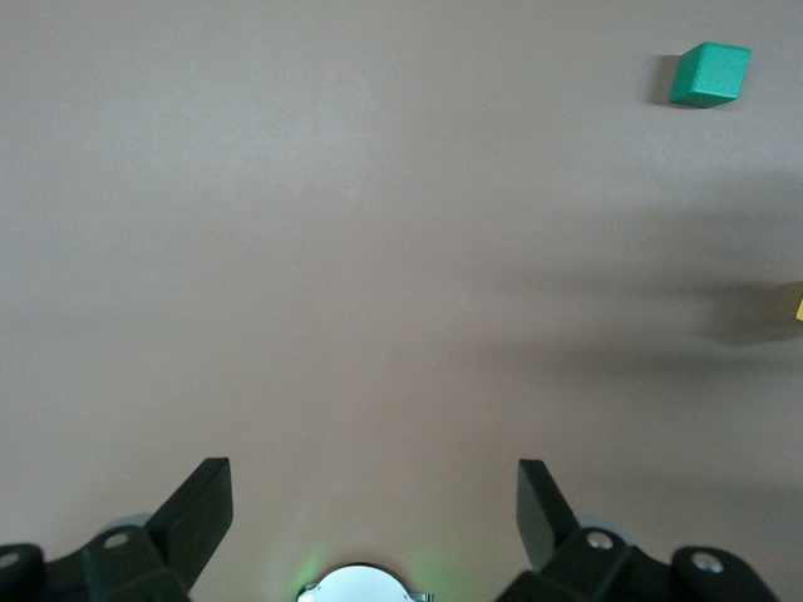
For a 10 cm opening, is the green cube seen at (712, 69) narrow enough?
yes
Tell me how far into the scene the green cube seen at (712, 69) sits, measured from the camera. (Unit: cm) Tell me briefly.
From the lens, the green cube seen at (712, 69) is about 50.1 cm away.
